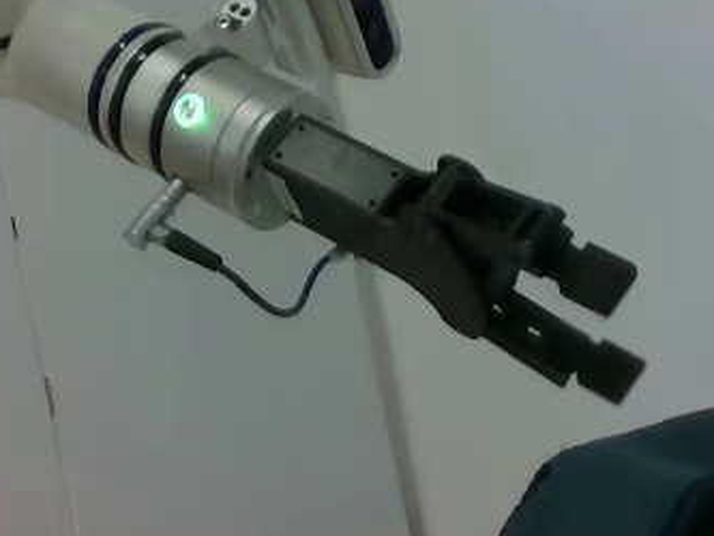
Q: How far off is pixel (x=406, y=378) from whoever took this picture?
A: around 1.31 metres
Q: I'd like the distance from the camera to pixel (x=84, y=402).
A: around 1.33 metres
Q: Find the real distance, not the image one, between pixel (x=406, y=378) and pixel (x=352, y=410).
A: around 0.08 metres
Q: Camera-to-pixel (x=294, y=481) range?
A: around 1.35 metres
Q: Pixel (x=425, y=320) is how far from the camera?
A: around 1.23 metres
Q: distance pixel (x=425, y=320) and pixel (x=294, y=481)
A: around 0.24 metres
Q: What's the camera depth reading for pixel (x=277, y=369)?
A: around 1.35 metres
